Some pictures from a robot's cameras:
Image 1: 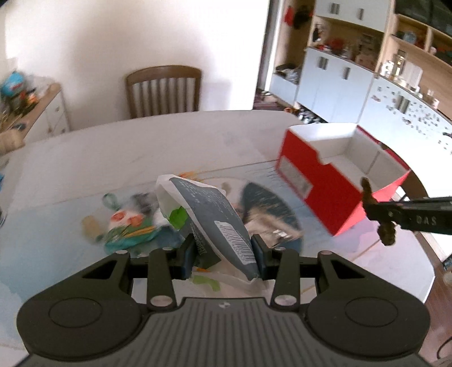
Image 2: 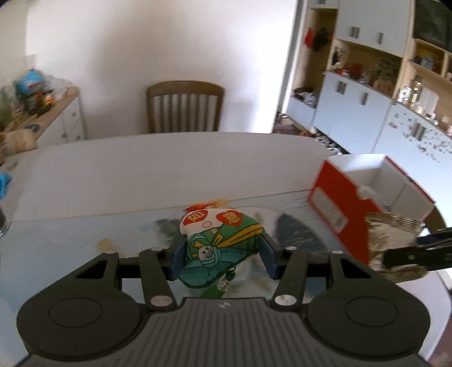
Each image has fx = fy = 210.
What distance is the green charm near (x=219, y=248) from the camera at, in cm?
It's roughly 13.4 cm from the lens.
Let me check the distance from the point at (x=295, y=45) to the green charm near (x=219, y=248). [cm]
About 323.1 cm apart.
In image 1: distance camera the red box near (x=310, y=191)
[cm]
About 37.4 cm from the camera.
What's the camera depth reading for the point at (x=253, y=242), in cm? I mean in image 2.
I'd estimate 14.2 cm.
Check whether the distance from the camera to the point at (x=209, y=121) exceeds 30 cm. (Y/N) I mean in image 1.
Y.
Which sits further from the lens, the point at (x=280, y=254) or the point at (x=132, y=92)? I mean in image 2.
That's the point at (x=132, y=92).
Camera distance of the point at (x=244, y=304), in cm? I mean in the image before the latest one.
The point at (x=244, y=304) sits about 5.8 cm away.
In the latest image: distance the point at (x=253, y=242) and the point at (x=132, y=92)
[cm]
Roughly 118.8 cm in a straight line.
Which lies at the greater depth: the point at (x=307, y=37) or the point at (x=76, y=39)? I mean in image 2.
The point at (x=307, y=37) is the farther one.
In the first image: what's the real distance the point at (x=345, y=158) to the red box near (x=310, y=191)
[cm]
Estimated: 27.5 cm.
